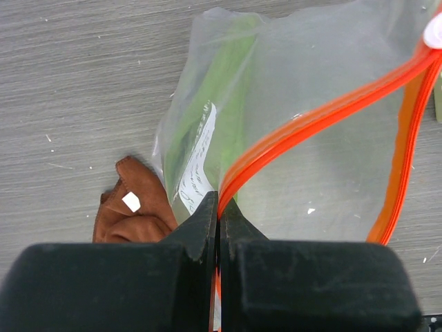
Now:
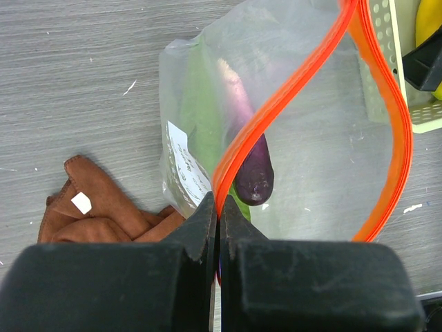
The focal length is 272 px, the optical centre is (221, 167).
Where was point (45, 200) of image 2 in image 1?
[100, 196]
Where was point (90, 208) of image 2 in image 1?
[139, 207]
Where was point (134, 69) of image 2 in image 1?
[181, 70]
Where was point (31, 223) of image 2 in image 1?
[87, 216]
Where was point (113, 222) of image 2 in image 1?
[160, 220]
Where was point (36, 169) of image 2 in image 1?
[90, 167]
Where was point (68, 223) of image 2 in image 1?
[119, 219]
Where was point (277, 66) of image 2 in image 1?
[333, 63]
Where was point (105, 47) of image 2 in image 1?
[152, 49]
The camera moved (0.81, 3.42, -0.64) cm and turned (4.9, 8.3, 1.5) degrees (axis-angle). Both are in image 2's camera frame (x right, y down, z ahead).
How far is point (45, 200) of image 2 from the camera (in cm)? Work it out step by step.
Match in image 1: (100, 196)
Lens distortion: small
Without the rotation = (100, 196) rotated by (-4.9, -8.3, -1.5) degrees = (48, 227)
Shift in y = 227 - 200 = 27 px
Pixels from centre = 227 - 167 = 60 px
Depth = (focal length · move down - pixels from centre · move ahead) / shift = (272 · 3.42 - 60 · (-0.64)) / 27 = (930.24 - (-38.4)) / 27 = 968.64 / 27 = 35.9 cm
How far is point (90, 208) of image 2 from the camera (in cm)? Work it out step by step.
Match in image 1: (139, 207)
Lens distortion: small
Without the rotation = (139, 207) rotated by (-4.9, -8.3, -1.5) degrees = (93, 237)
Shift in y = 237 - 208 = 29 px
Pixels from centre = 237 - 167 = 70 px
Depth = (focal length · move down - pixels from centre · move ahead) / shift = (272 · 3.42 - 70 · (-0.64)) / 29 = (930.24 - (-44.8)) / 29 = 975.04 / 29 = 33.6 cm
